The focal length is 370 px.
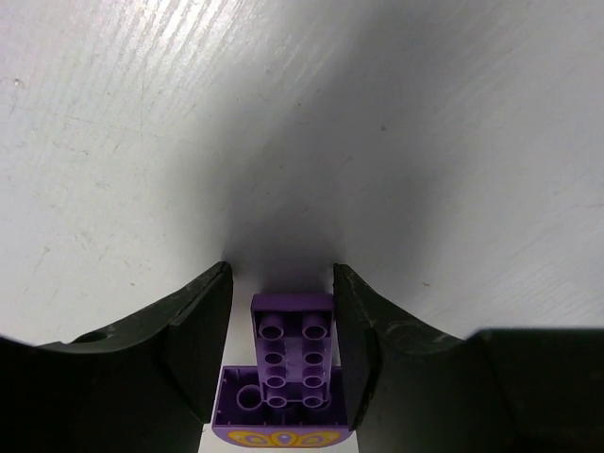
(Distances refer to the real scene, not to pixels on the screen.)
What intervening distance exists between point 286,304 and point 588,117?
115 mm

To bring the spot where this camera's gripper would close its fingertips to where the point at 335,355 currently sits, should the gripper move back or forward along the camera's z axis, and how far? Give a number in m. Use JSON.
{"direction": "forward", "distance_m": 0.029}

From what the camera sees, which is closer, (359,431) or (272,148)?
(359,431)

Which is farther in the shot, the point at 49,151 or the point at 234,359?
the point at 234,359

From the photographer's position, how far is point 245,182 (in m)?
0.127

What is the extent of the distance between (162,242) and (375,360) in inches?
3.91

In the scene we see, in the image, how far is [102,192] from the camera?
5.09 inches

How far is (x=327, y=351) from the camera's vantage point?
5.77 inches

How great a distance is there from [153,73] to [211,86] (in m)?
0.017

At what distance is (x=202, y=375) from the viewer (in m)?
0.104

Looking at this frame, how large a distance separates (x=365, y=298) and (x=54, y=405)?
0.075m

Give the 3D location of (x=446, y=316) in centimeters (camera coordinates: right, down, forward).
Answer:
(6.8, 3.9, 16.6)

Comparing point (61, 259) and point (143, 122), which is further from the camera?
point (61, 259)

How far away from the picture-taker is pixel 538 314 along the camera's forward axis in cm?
16.5

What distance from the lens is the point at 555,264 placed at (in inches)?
5.82

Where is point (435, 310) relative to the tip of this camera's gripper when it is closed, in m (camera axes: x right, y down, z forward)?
(0.068, 0.019, 0.014)

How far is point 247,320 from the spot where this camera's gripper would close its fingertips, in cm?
3.4

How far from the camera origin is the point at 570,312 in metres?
0.164

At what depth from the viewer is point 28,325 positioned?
171 mm

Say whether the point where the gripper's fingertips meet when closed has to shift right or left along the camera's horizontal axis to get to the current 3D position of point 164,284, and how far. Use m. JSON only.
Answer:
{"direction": "left", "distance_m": 0.049}

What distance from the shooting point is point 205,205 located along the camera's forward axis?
132mm

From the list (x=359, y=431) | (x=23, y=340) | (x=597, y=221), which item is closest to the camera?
(x=359, y=431)

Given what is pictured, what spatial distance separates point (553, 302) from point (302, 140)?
0.437 ft

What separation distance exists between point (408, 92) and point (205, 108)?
61 mm

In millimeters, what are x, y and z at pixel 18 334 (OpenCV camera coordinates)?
(-132, 50, 175)

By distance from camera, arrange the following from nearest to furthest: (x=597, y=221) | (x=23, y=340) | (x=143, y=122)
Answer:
(x=143, y=122), (x=597, y=221), (x=23, y=340)

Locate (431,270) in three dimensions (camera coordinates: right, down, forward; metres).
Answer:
(0.055, 0.016, 0.150)
